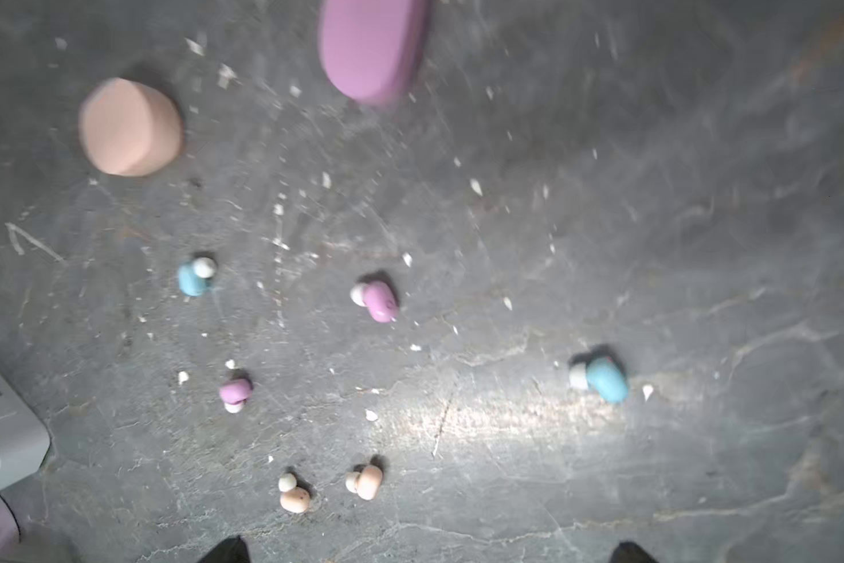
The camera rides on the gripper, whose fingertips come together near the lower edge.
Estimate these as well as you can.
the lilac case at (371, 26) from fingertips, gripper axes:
left 2.3 centimetres; up 12.5 centimetres; forward 14.2 centimetres
